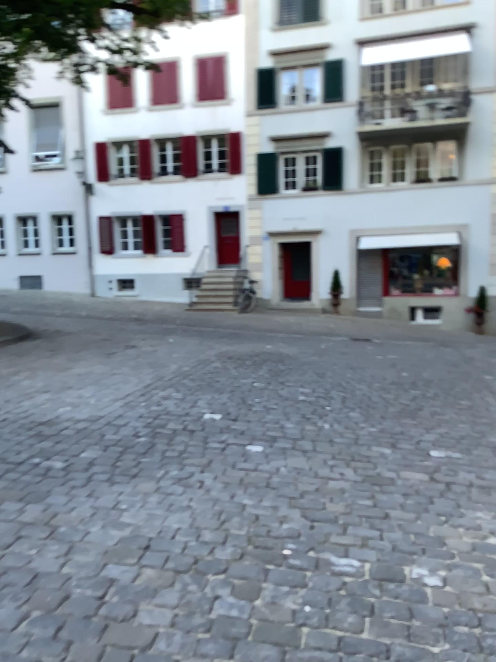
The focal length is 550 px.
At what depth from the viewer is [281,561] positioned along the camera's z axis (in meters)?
2.47

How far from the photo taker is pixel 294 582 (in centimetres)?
231

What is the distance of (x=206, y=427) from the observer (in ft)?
15.0

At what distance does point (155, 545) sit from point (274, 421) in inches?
90.4

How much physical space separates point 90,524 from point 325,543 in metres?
1.18

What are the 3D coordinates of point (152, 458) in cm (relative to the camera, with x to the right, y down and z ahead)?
(-65, 92, 378)

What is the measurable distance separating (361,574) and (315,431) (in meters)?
2.14

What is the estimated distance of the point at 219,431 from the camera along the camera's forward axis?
14.6 feet

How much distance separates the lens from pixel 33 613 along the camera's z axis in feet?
6.77

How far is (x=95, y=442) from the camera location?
13.3 ft

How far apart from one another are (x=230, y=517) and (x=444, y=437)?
7.39 ft

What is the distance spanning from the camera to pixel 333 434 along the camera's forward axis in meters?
4.45

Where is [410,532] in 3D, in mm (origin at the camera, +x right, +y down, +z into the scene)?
(827, 1054, 2764)

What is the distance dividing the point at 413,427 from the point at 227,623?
120 inches

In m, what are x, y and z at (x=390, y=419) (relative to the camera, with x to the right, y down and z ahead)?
(1.28, 0.85, 4.89)

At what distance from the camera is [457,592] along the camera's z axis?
88.8 inches

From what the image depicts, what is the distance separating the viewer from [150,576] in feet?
7.62
